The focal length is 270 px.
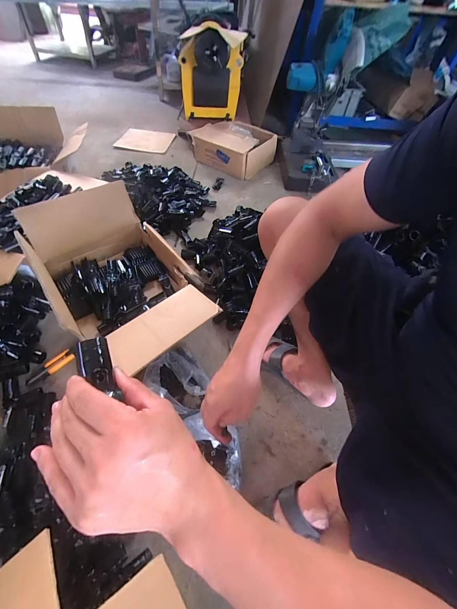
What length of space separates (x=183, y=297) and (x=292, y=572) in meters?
0.572

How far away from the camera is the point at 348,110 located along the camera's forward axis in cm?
161.9

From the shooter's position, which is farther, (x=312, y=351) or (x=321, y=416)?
(x=321, y=416)

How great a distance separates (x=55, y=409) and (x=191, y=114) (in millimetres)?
1756

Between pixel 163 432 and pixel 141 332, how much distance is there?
443 mm

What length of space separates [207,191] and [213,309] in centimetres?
73.5

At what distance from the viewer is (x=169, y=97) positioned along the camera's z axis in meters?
1.905

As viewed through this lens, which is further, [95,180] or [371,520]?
[95,180]

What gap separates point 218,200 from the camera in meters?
1.172

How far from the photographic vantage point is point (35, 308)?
75.3 centimetres

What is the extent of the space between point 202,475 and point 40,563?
1.316 ft

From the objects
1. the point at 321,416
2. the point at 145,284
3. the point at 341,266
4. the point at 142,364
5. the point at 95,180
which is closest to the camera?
the point at 341,266

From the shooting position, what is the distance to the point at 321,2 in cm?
126.3

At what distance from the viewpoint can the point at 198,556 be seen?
0.701ft

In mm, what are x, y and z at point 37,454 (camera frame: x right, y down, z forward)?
(-167, 129, 240)

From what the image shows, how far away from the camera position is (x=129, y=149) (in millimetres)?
1417

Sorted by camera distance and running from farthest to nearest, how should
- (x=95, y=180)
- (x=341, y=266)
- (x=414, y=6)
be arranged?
(x=414, y=6) → (x=95, y=180) → (x=341, y=266)

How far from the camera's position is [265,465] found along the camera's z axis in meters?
0.644

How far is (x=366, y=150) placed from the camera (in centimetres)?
168.7

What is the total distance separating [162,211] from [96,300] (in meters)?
0.462

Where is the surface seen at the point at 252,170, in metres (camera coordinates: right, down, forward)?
(0.116, -0.677, 1.292)

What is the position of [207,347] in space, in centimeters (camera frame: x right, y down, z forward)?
(-6.3, 11.9, 78.3)

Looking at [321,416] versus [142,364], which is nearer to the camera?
[142,364]
